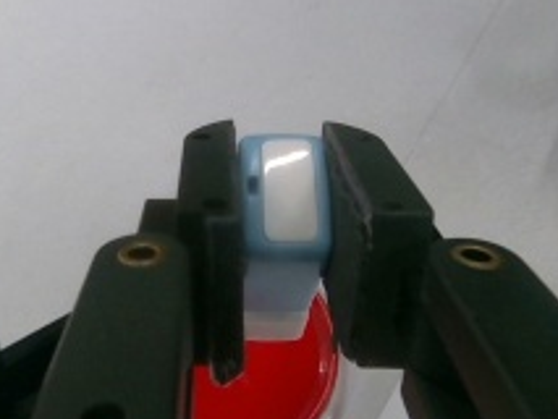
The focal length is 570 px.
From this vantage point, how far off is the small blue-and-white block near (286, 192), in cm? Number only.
10.3
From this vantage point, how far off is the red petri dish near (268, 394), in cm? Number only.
17.5
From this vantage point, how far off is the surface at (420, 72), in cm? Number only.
28.7
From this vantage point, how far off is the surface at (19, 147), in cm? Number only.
24.3
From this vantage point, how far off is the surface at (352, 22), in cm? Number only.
30.8
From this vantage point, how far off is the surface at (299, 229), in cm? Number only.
10.0
